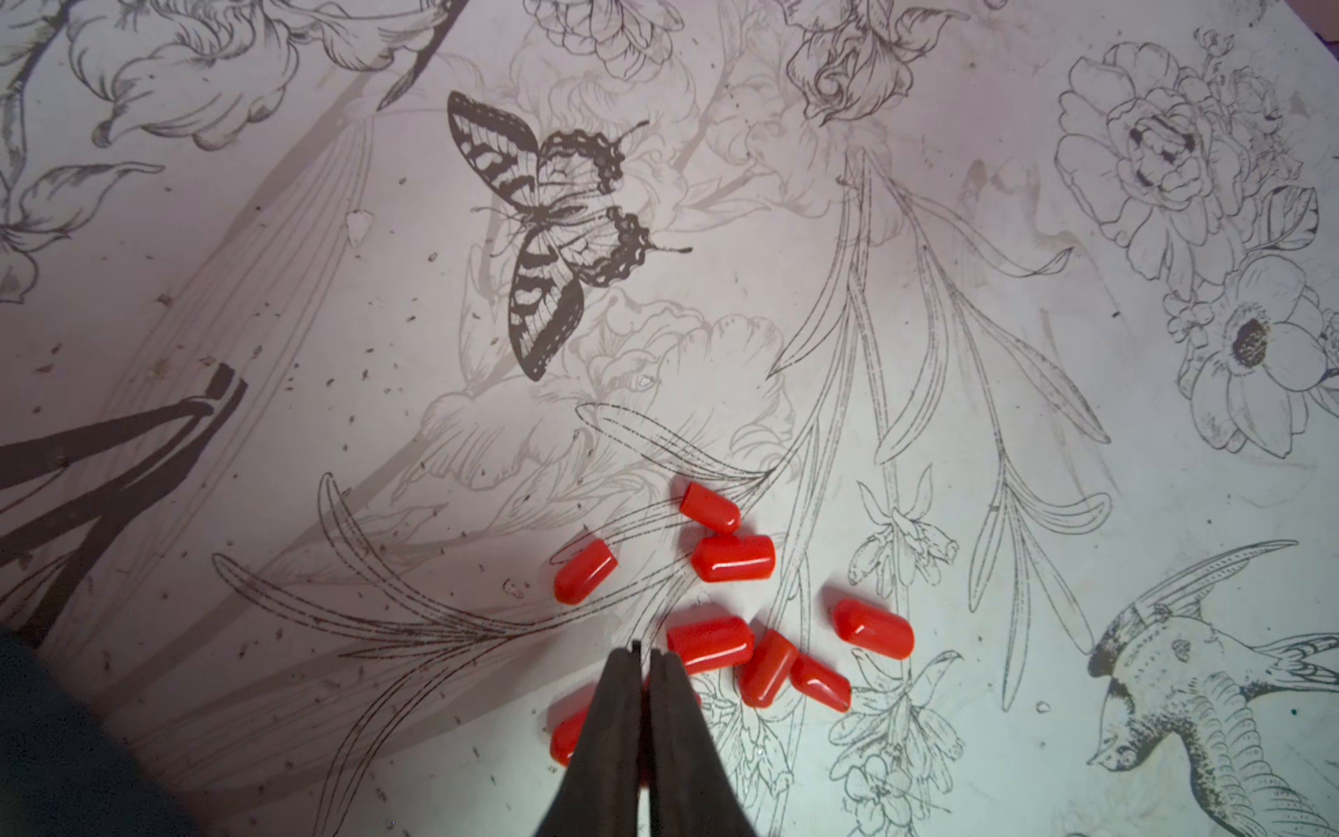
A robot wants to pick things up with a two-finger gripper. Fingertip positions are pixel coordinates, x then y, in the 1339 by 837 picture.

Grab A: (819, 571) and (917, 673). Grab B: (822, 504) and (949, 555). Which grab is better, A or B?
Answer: A

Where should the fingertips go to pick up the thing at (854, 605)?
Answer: [[795, 598], [928, 655]]

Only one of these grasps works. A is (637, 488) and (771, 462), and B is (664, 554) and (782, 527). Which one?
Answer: B

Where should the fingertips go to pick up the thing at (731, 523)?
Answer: [[650, 547], [792, 513]]

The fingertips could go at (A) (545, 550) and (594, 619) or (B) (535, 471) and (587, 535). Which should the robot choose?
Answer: A

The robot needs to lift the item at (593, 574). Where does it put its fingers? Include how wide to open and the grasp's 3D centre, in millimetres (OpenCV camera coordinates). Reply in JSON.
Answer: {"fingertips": [[547, 526], [622, 618]], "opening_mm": 32, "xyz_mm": [-17, 42, 132]}

